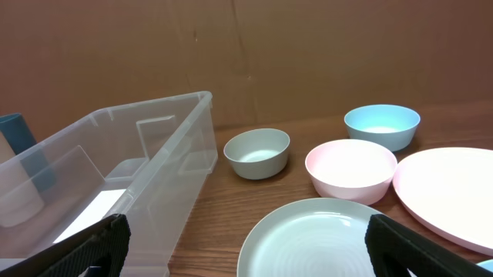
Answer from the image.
> Along the gripper's pointing direction, would the pink plate located at 444,175 lie beyond a 500 millimeters advance? Format: JSON
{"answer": false}
> what's the side-to-side gap from the fingers to the pink plate located at 444,175
I need it in millimetres. Format: JSON Positive means left.
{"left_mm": -282}
> Tell me how much farther the gripper must advance to line up with the white bowl located at 256,150. I need it in millimetres. Format: JSON
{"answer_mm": 379}
> The grey plate located at 305,241: lateral and vertical shift needed to align the TCP? I need it in millimetres. Format: JSON Positive means left and up.
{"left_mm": -73, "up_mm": -168}
> Determine if the white bowl located at 256,150 is positioned left of the end effector. Format: JSON
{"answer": false}
> Please tell me the depth of the grey plate located at 305,241 as seen from the camera. I need it in millimetres. Format: JSON
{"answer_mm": 300}
